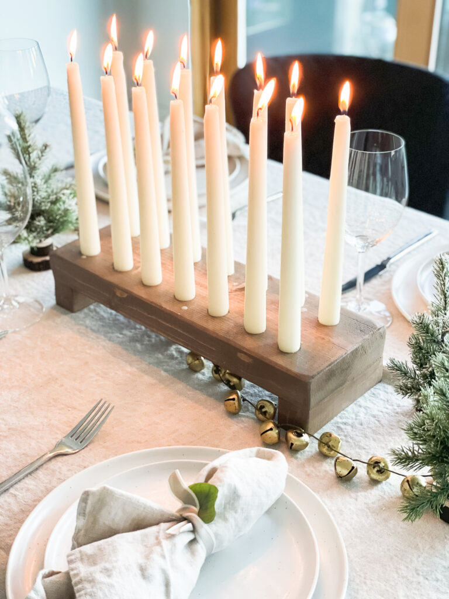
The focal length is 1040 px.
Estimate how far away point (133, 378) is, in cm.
113.5
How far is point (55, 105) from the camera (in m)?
1.592
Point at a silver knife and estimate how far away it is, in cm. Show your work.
Pixel: (390, 259)
Edge pixels: (342, 291), (435, 230)
Apparent size = sqrt((435 - 342)^2 + (291 - 230)^2) = 111 px
Actual size: about 14.1 cm
Depth = focal length * actual size / apparent size = 1040 * 14.1 / 111 = 132.1 cm
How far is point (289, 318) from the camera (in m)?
1.030
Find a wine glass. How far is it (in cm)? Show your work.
Pixel: (374, 203)
Edge pixels: (367, 316), (379, 131)
Apparent size = sqrt((379 - 367)^2 + (316 - 131)^2) = 185 px
Actual size: about 20.6 cm
Depth = focal length * actual size / apparent size = 1040 * 20.6 / 185 = 115.8 cm
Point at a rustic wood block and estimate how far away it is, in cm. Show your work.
Pixel: (228, 340)
Edge pixels: (51, 260), (372, 385)
Apparent size = sqrt((372 - 51)^2 + (385 - 260)^2) = 344 px
Actual size: about 35.9 cm
Depth = focal length * actual size / apparent size = 1040 * 35.9 / 344 = 108.5 cm
